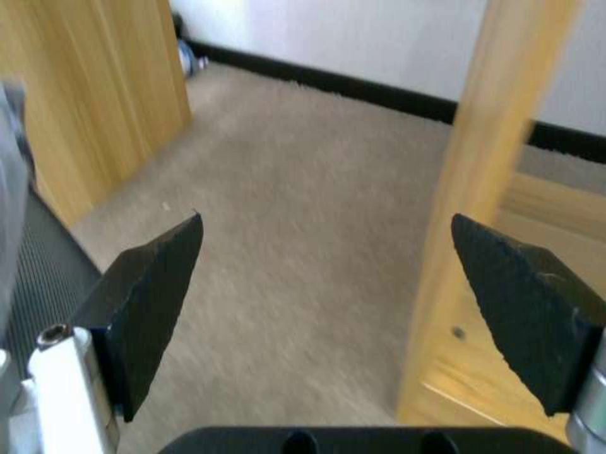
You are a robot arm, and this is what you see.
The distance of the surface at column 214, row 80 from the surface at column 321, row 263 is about 69.9 centimeters.
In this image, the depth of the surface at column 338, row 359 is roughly 47.7 centimeters.
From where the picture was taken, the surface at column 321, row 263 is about 58.6 centimeters away.
